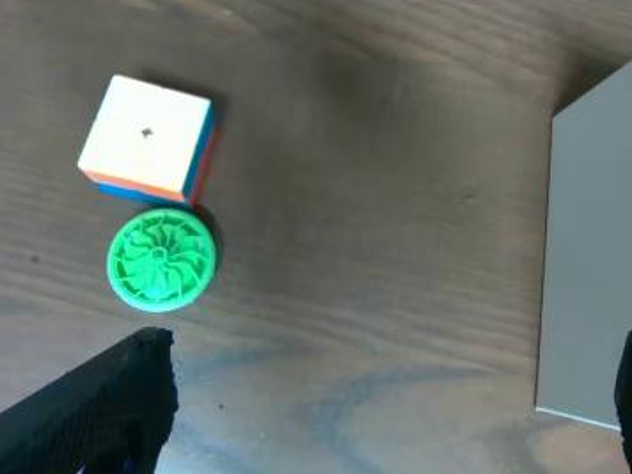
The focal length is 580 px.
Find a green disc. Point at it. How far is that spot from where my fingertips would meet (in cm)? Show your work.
Where the fingertips would meet: pixel (382, 359), depth ≈ 9.5 cm
Green disc: pixel (162, 258), depth ≈ 28.7 cm
Ahead = object depth - fingertip depth = 28.7 - 9.5 = 19.2 cm
Right of the fingertips ≈ -11.2 cm
Down from the fingertips ≈ 1.8 cm
Straight-line distance = √(ahead² + right² + down²) = √(19.2² + (-11.2)² + 1.8²) = 22.3 cm
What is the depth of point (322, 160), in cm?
34.8
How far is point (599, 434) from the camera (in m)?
0.338
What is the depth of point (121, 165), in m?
0.273
